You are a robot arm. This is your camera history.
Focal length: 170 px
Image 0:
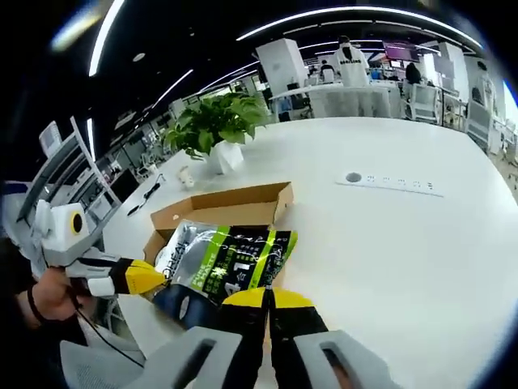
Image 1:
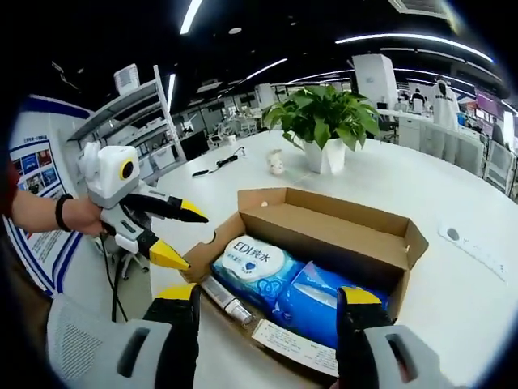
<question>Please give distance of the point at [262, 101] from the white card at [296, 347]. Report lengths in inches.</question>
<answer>271.8</answer>
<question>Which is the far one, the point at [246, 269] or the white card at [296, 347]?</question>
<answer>point at [246, 269]</answer>
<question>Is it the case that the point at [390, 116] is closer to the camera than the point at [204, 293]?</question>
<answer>nope</answer>
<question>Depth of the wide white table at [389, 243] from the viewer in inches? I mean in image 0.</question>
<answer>9.2</answer>
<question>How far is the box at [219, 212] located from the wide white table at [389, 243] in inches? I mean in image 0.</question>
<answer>14.9</answer>
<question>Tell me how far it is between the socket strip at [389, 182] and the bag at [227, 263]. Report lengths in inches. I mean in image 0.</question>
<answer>15.3</answer>
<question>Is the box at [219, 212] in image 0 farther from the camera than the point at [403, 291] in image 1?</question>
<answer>yep</answer>
